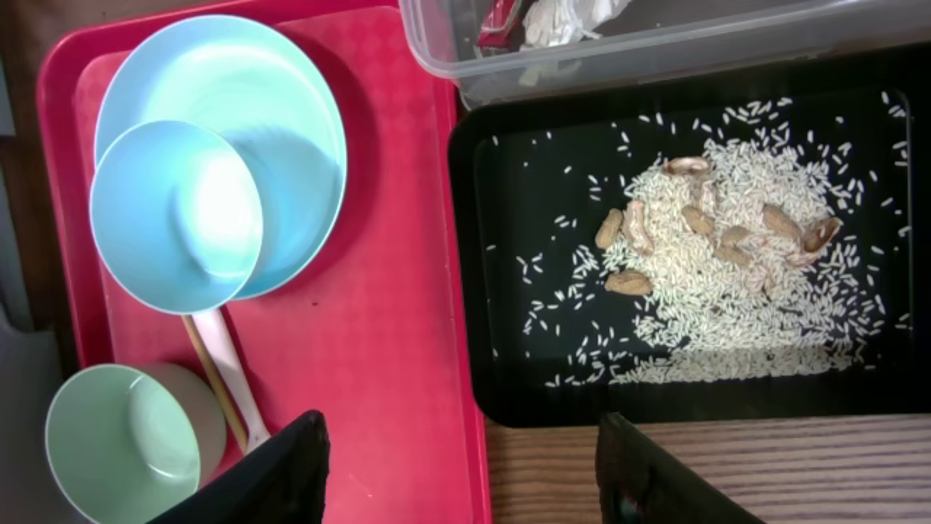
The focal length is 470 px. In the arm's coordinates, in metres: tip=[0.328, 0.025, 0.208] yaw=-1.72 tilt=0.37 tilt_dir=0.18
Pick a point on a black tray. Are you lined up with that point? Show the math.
Black tray: pixel (482, 291)
Spot straight below the gripper: (504, 289)
Offset right in the image ≈ -0.014 m
Offset up in the image ≈ -0.001 m
Image right, in the arm's axes = (cos(yaw), sin(yaw)) = (cos(-1.72), sin(-1.72)) = (-0.149, -0.989)
Image up, in the arm's axes = (-sin(yaw), cos(yaw)) = (0.989, -0.149)
Move = offset right · image right + offset up · image up = -0.014 · (-0.149, -0.989) + (-0.001) · (0.989, -0.149) = (0.001, 0.014) m
New position = tip + move = (0.328, 0.025) + (0.001, 0.014) = (0.329, 0.039) m
Distance to move = √(0.001² + 0.014²) = 0.014 m
Lined up (within 0.02 m)? 0.014 < 0.02, so yes
